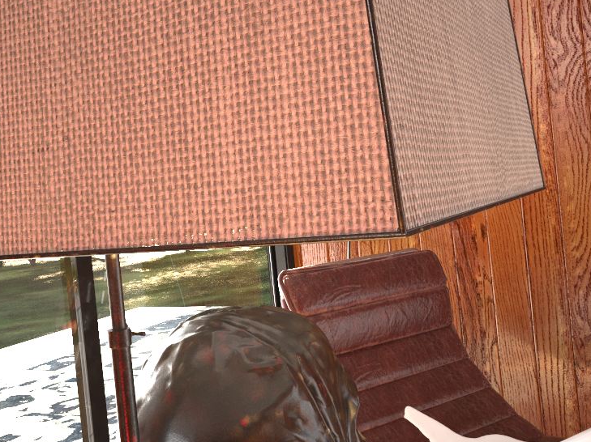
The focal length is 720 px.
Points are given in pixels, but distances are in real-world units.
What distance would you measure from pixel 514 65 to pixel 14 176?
1.08 feet

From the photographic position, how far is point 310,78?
0.81 ft

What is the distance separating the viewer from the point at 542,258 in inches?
93.3

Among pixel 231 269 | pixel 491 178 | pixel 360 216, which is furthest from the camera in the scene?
pixel 231 269

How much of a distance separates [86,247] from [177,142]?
0.06 meters

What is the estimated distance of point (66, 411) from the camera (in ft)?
5.67

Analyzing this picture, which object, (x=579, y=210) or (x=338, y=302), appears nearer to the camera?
(x=338, y=302)

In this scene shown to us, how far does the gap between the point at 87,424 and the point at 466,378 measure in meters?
1.04

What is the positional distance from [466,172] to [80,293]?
1.60 metres

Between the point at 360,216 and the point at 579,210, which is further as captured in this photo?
the point at 579,210

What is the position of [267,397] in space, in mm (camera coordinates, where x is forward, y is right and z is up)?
(365, -14, -88)

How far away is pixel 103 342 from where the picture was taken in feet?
6.29

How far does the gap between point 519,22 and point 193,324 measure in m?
2.19

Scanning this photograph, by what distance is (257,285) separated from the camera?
2.65 m

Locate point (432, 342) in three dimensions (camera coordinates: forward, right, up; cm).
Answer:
(213, 40, -35)

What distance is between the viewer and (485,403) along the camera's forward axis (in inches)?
79.9

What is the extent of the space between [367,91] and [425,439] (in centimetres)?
176

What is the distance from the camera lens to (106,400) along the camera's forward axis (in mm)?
1915

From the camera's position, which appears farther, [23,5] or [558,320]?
[558,320]

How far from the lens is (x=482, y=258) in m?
2.46

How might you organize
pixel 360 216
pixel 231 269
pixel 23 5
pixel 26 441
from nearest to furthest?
1. pixel 360 216
2. pixel 23 5
3. pixel 26 441
4. pixel 231 269

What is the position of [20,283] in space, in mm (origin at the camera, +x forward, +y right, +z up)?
(1626, -621, -142)

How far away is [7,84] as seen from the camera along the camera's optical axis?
0.31 m
